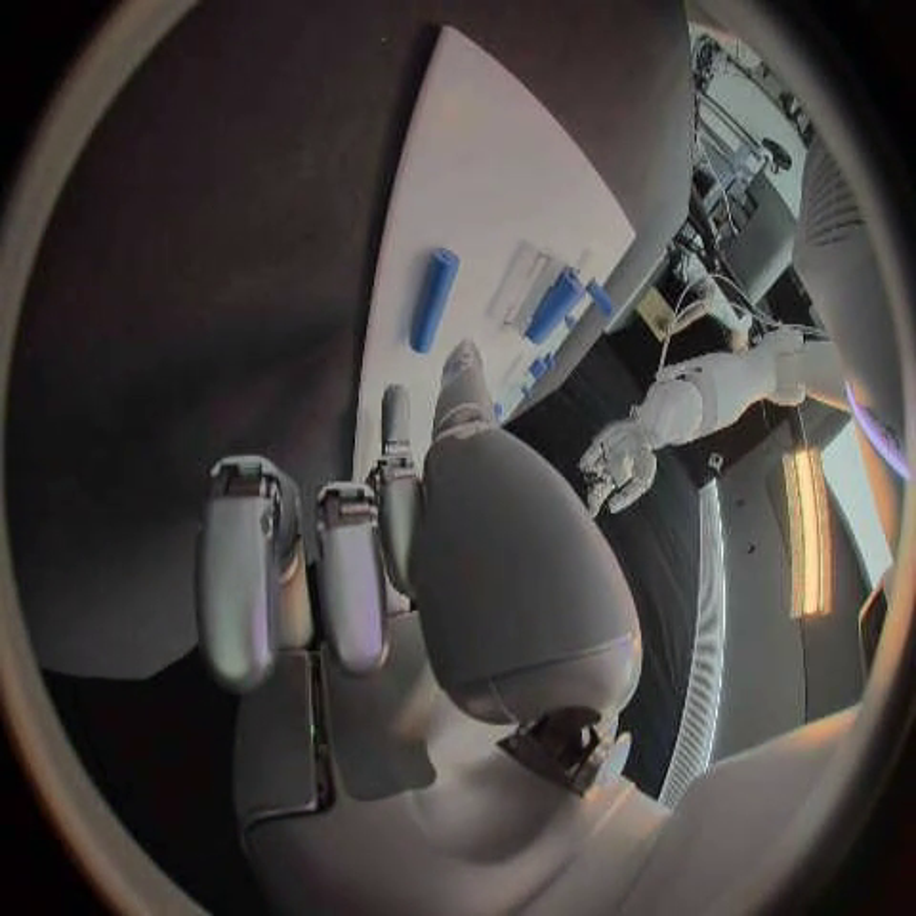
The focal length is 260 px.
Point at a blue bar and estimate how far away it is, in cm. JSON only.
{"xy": [443, 266], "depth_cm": 10.8}
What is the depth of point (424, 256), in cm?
11.5
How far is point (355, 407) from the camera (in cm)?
16.9
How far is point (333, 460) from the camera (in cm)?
19.0
